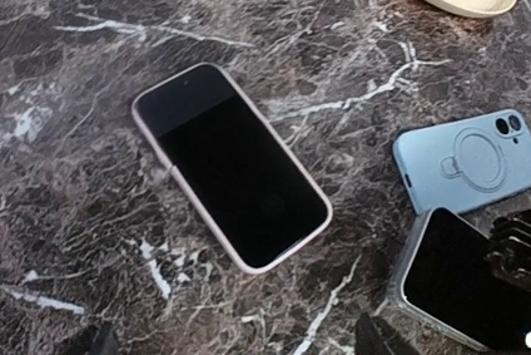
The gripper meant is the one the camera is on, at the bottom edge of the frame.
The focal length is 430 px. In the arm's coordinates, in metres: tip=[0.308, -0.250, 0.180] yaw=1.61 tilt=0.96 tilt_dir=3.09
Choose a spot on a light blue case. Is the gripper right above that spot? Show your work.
Light blue case: pixel (465, 164)
Going straight down, the gripper lands at: (200, 347)
Gap right in the picture ≈ 0.207 m
Gap up in the picture ≈ 0.122 m
Picture right, in the arm's axes = (cos(yaw), sin(yaw)) = (cos(1.61), sin(1.61)) = (-0.039, 0.999)
Picture up, in the arm's axes = (-sin(yaw), cos(yaw)) = (-0.999, -0.039)
Move = gap right × picture right + gap up × picture up = 0.207 × (-0.039, 0.999) + 0.122 × (-0.999, -0.039) = (-0.130, 0.202) m
New position = tip + move = (0.308, -0.250) + (-0.130, 0.202) = (0.178, -0.048) m
Length of the move = √((-0.130)² + 0.202²) = 0.240 m
Lined up (within 0.02 m)? 0.240 ≥ 0.02, so no
